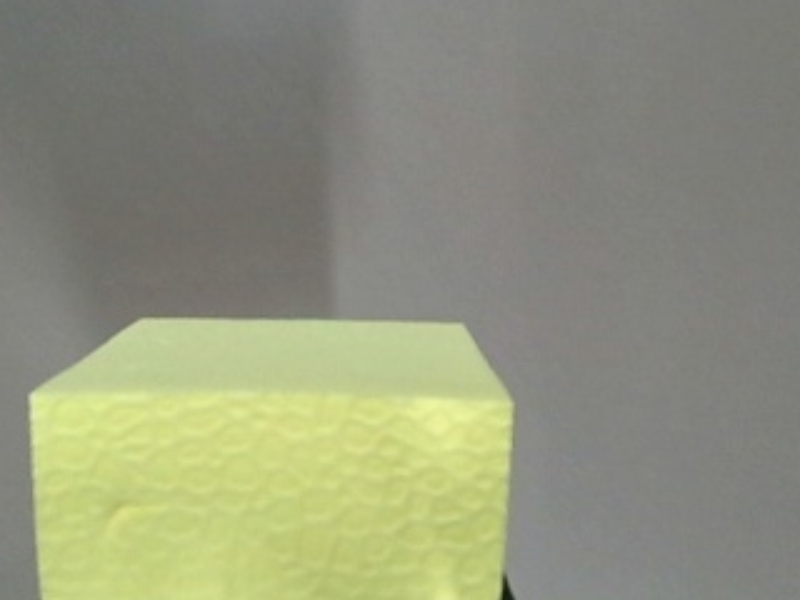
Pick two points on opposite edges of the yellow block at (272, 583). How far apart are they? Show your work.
Actual span ≈ 6.0 cm
Opposite edges: (40, 578), (499, 588)
Span in pixels = √((499 - 40)² + (588 - 578)²) = 459 px
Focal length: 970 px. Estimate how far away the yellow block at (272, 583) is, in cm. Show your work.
Depth = focal length · actual span / span in pixels = 970 · 6.0 / 459 = 12.7 cm
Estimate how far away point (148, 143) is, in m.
0.25
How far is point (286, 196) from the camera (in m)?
0.26
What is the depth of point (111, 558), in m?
0.13
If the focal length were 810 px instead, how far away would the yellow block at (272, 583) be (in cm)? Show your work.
Depth = focal length · actual span / span in pixels = 810 · 6.0 / 459 = 10.6 cm
